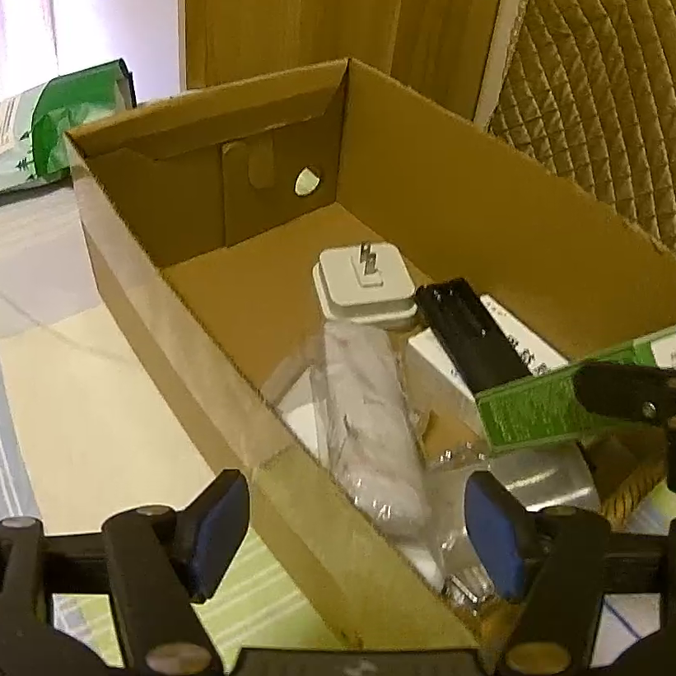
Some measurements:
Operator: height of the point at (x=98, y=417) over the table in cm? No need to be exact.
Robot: 0 cm.
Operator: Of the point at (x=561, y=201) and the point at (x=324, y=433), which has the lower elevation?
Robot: The point at (x=324, y=433).
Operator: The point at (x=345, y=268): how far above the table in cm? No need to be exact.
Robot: 3 cm.
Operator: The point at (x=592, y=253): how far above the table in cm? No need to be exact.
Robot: 11 cm.
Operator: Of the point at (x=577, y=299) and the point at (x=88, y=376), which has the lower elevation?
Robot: The point at (x=88, y=376).
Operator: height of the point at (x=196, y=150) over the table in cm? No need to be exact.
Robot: 9 cm.
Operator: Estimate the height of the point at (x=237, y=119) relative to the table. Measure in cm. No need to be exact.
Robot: 10 cm.
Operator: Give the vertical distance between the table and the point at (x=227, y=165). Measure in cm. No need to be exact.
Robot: 7 cm.
